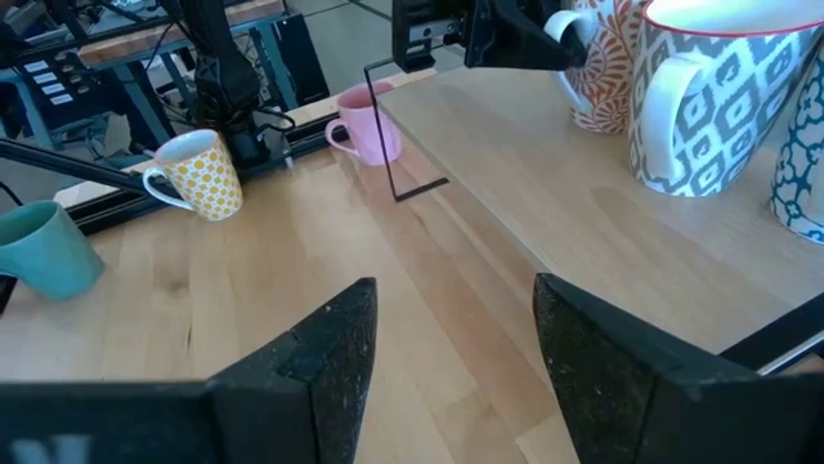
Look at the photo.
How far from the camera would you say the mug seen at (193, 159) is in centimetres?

53.2

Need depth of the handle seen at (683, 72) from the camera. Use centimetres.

22.1

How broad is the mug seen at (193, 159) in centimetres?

11.8

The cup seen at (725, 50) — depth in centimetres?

21.4

